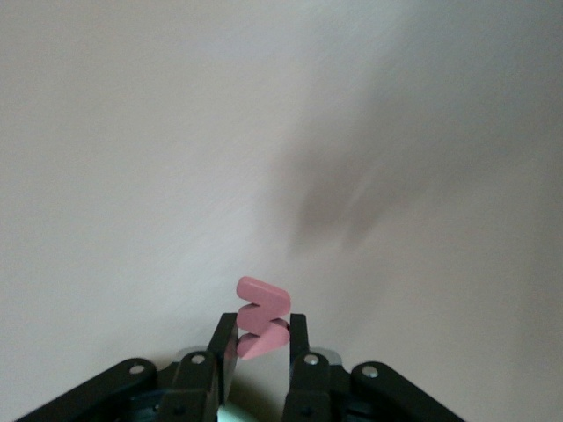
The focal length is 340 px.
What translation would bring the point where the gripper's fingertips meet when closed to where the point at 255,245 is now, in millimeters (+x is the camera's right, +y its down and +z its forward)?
(-8, -42, 58)

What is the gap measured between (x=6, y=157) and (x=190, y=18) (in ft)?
0.518

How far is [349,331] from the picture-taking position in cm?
22.9

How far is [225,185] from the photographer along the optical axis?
0.215 metres

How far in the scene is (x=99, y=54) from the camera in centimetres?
20.5

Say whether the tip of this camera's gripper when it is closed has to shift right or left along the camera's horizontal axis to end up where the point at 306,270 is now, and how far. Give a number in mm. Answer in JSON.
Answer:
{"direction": "right", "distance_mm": 25}

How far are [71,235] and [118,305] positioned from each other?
0.060 m

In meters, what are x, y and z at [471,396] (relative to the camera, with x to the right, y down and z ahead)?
(0.127, 0.123, 0.230)

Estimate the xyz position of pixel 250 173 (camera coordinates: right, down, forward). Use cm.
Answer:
(-2.1, -2.5, 21.2)

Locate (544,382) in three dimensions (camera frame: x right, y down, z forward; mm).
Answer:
(170, 110, 221)

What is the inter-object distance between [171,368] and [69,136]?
6.94 inches

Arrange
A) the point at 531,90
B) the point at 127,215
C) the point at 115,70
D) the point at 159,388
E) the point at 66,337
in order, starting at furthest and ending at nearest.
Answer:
1. the point at 66,337
2. the point at 127,215
3. the point at 115,70
4. the point at 531,90
5. the point at 159,388

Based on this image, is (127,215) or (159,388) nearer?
(159,388)

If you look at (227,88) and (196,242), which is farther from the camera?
(196,242)

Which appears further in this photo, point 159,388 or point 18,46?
point 18,46

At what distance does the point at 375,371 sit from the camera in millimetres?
108

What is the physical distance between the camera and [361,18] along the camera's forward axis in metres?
0.184

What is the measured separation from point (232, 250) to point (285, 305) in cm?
9.3

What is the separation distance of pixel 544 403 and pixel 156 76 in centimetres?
32.5

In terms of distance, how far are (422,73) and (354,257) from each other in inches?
4.46

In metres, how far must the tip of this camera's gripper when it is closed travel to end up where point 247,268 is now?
0.070

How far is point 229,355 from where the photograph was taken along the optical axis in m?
0.138

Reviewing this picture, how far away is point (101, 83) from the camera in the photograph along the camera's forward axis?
0.687 ft

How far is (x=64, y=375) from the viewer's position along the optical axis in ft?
0.885

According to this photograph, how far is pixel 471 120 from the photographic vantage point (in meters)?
0.189

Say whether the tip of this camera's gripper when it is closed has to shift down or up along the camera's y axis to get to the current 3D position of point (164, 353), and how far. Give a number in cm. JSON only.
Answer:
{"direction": "down", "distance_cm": 4.1}

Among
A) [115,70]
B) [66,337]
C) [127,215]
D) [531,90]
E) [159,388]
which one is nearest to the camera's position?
[159,388]
